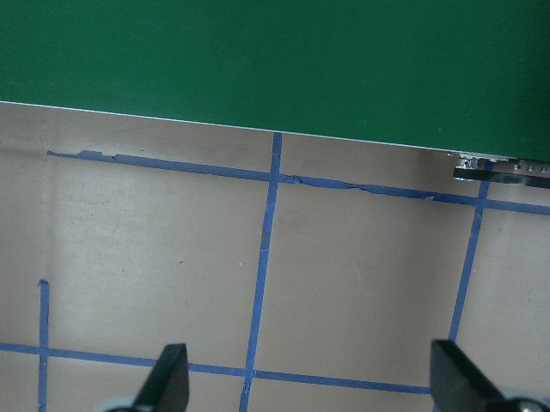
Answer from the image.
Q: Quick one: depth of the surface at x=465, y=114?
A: 14.4 inches
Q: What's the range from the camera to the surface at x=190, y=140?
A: 17.2 inches
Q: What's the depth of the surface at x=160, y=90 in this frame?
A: 14.1 inches
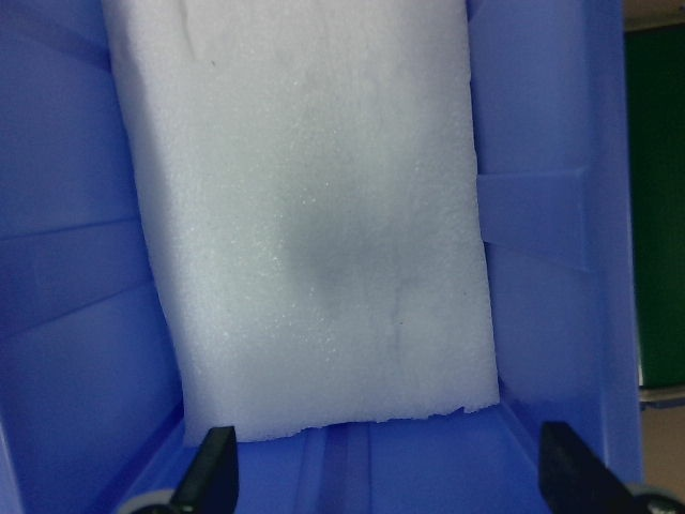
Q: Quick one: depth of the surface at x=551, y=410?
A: 7.4 inches
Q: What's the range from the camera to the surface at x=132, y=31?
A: 9.4 inches
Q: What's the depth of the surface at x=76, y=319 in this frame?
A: 7.5 inches
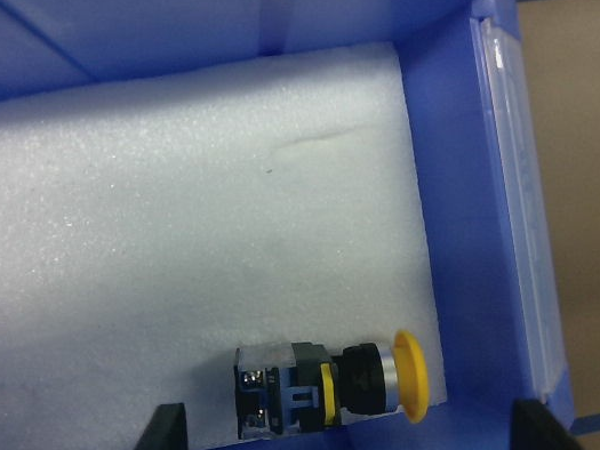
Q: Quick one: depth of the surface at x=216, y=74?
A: 9.2 inches
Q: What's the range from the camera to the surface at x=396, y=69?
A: 9.6 inches
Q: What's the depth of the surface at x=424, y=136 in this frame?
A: 9.5 inches
